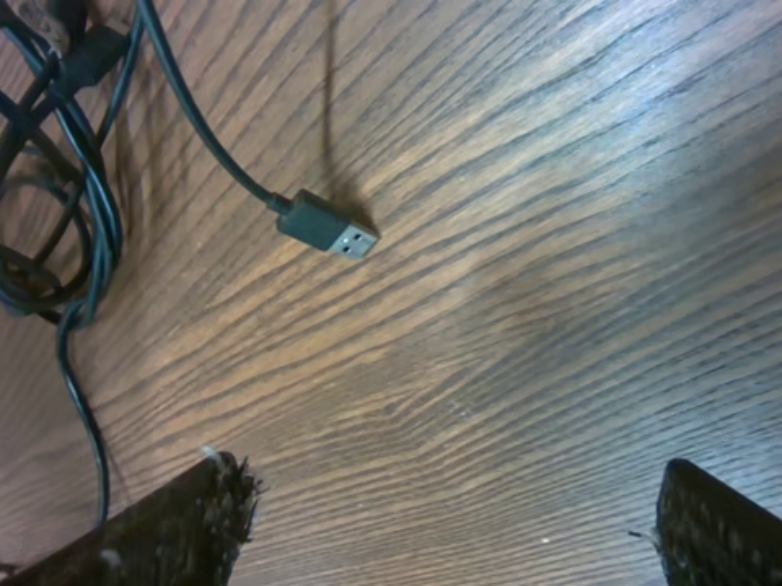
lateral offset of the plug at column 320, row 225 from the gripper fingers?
Left 45 millimetres
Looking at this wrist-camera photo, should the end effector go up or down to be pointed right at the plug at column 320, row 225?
Up
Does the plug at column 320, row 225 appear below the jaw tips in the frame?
No
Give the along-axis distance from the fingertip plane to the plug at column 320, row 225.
89 millimetres
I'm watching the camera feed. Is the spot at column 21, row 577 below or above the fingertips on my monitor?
Below
